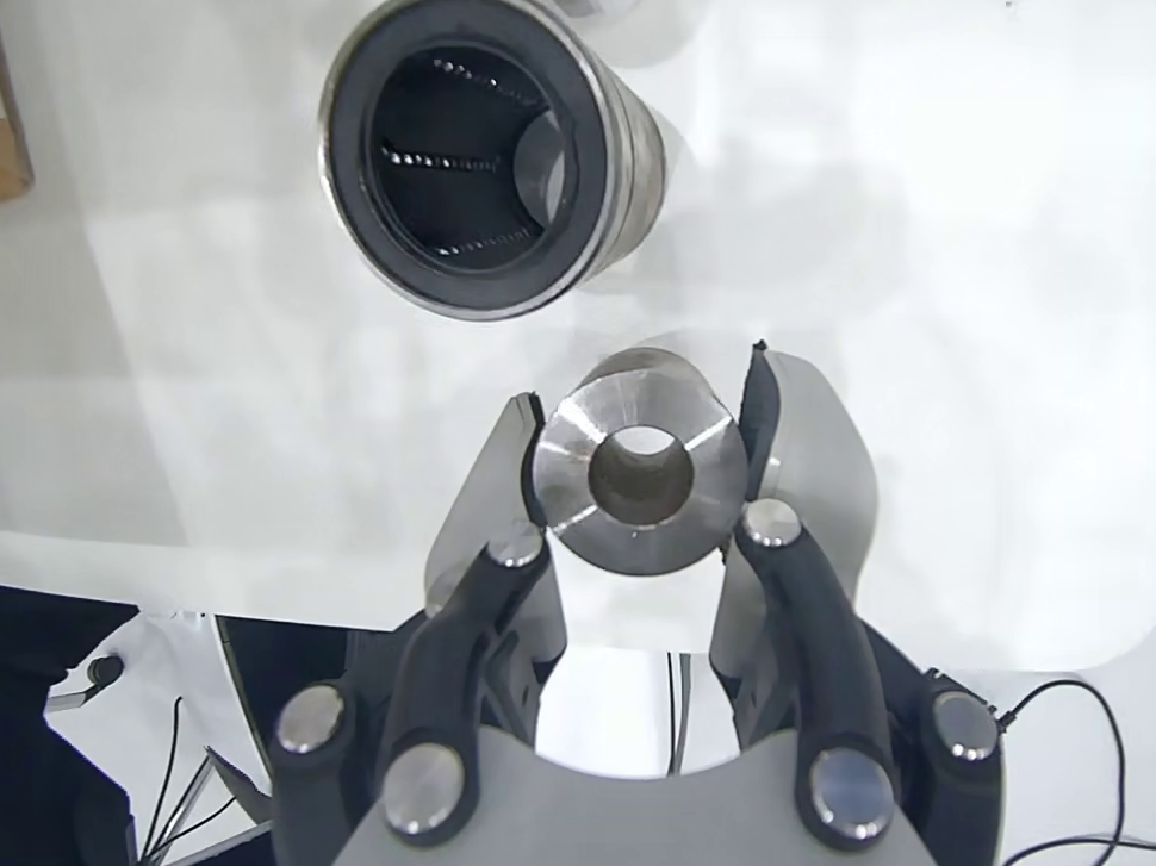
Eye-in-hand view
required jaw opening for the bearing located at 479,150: 5.2 centimeters
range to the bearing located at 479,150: 13.5 centimeters
